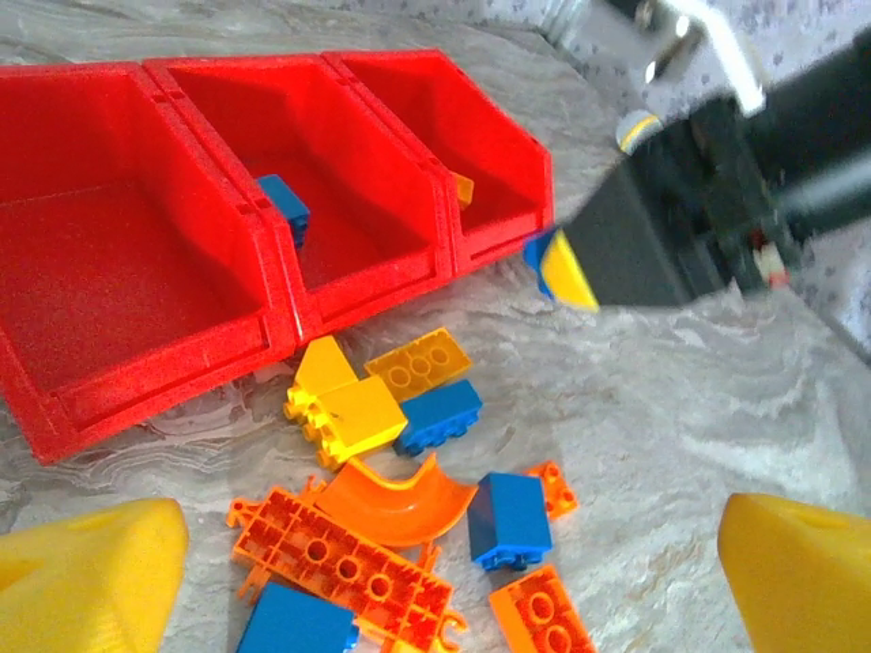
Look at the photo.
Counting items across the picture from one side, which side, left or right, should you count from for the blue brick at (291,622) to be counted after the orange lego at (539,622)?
right
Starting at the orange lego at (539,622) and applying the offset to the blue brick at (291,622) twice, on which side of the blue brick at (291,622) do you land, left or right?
left
